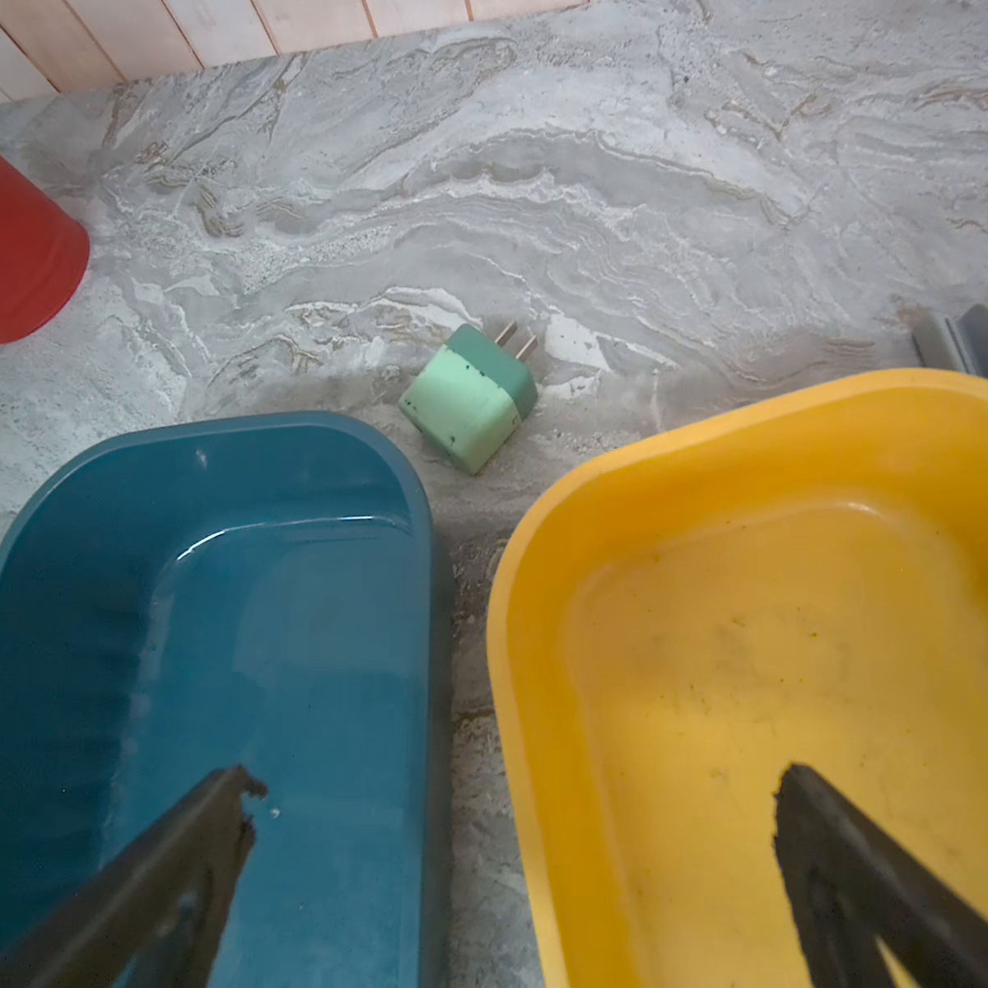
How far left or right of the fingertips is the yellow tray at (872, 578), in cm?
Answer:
12.2 cm to the right.
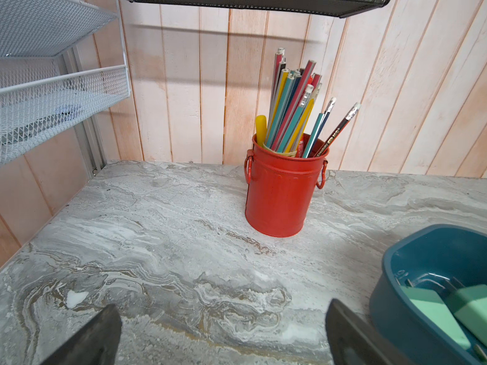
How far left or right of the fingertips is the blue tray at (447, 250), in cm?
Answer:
23.4 cm to the right.
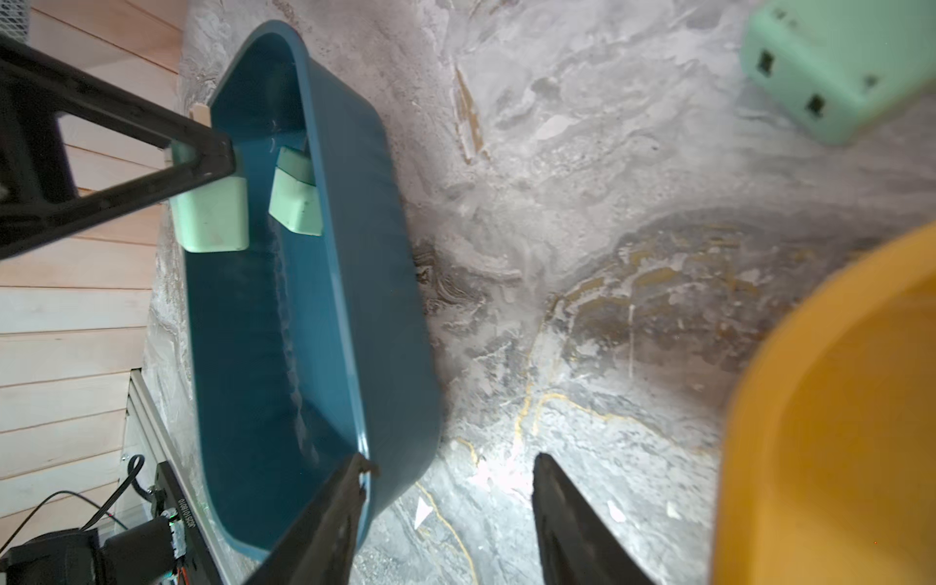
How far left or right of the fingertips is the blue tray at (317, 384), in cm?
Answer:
10.1 cm to the left.
